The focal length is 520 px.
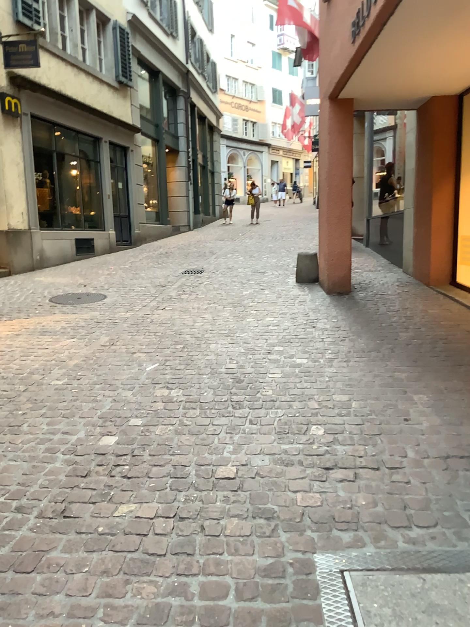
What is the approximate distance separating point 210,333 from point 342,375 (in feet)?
5.00

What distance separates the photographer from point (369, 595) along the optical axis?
5.46 ft

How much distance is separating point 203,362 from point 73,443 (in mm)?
1380

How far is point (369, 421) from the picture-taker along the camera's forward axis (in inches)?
112

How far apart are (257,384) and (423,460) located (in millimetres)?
1300

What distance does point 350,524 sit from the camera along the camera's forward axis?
2.02 meters

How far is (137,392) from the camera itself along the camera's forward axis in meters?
3.45

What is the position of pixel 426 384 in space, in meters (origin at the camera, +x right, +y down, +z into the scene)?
(1.22, 0.49, 3.31)

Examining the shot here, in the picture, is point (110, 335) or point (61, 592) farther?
point (110, 335)

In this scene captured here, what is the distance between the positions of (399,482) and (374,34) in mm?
3288

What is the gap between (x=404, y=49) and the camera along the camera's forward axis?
4.37m

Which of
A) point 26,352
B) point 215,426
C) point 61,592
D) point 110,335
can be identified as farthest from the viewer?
point 110,335

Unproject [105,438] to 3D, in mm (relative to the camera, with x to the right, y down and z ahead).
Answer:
(-695, 711, 2811)

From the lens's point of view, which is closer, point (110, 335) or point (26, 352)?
point (26, 352)

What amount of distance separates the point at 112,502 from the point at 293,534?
785 mm

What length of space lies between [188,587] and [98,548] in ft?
1.35

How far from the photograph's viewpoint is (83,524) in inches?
82.0

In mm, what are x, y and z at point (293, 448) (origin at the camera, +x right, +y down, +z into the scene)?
(300, 710, 2613)

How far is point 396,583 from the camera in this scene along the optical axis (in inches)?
67.3

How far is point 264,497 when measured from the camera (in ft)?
7.25

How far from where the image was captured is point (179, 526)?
2037mm

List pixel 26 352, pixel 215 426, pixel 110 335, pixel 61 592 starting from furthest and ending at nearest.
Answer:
pixel 110 335
pixel 26 352
pixel 215 426
pixel 61 592

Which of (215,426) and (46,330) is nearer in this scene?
(215,426)
